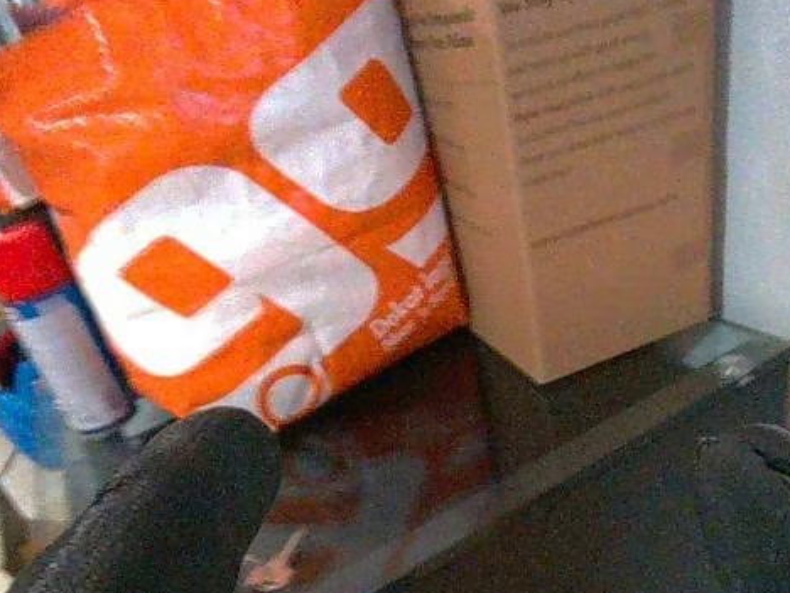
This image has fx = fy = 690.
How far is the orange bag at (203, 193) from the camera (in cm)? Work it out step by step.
Actual size ≈ 30.1 cm
Edge pixels: (73, 269), (413, 74)
Apparent size = sqrt((413 - 73)^2 + (269 - 74)^2) = 392 px
Distance from the camera = focal length * actual size / apparent size = 690 * 30.1 / 392 = 53.0 cm
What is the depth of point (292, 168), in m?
0.50
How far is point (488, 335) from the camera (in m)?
0.63
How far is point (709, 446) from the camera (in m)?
0.10
